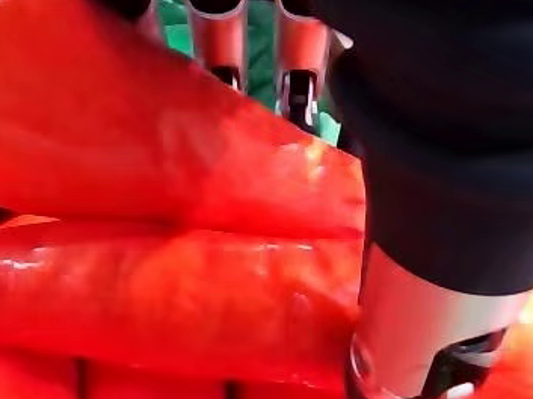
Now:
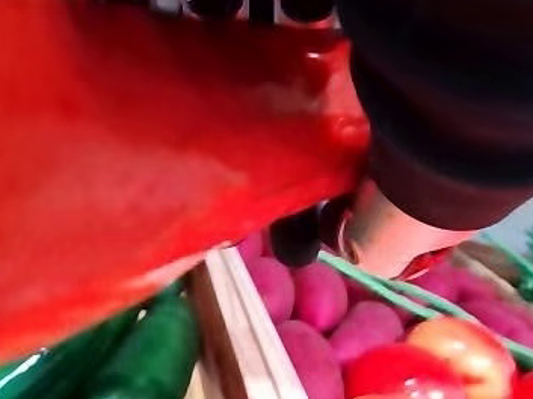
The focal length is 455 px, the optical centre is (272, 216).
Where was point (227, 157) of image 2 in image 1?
moved
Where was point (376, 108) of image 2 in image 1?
on the gripper
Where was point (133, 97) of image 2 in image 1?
moved
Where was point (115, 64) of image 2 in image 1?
moved
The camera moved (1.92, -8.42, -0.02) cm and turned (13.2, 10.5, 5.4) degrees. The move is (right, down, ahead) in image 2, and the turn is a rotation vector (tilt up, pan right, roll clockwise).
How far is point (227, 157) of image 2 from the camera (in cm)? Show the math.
In image 1: it moved, so can't triangulate
Depth by eye: about 8.9 cm
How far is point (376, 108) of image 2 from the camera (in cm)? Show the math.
In image 1: it moves with the camera, so can't triangulate
Depth by eye: about 7.3 cm
